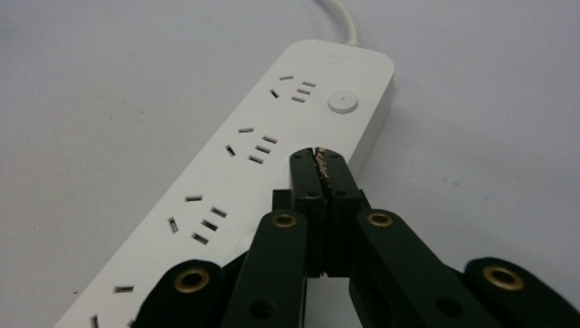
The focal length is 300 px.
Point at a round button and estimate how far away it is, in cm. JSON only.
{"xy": [344, 100], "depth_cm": 14.8}
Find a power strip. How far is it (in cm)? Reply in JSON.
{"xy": [315, 104], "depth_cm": 15.2}
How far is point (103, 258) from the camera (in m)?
0.15
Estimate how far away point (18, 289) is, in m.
0.15
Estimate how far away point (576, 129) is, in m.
0.16
